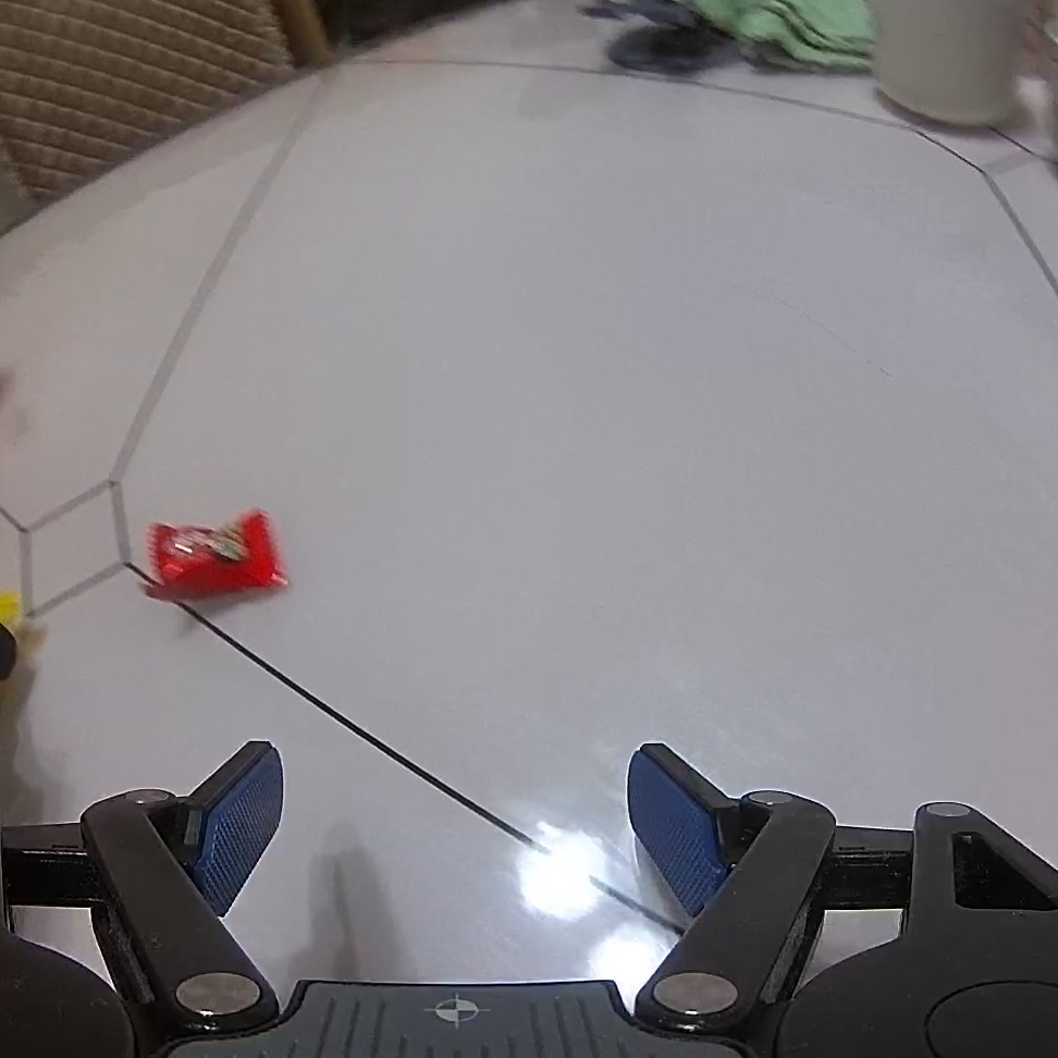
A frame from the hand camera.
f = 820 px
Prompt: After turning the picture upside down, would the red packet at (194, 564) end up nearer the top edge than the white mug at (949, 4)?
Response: yes

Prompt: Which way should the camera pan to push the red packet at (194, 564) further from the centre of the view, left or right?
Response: right

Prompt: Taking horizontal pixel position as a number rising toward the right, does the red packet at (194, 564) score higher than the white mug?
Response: no

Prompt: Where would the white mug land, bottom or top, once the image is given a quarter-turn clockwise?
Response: bottom

